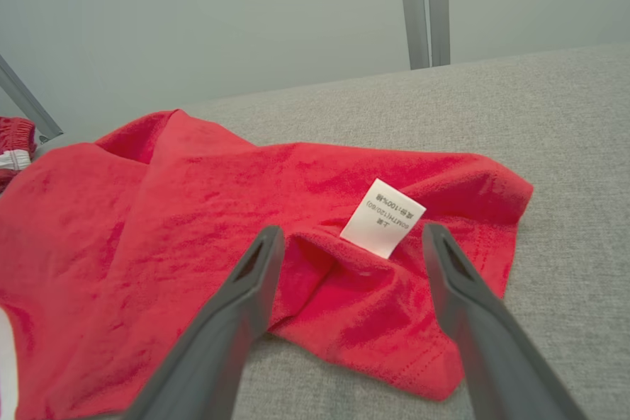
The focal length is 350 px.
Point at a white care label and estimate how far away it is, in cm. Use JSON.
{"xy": [383, 217], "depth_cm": 15.7}
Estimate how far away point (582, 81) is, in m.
0.272
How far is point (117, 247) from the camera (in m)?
0.188
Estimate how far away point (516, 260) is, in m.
0.167
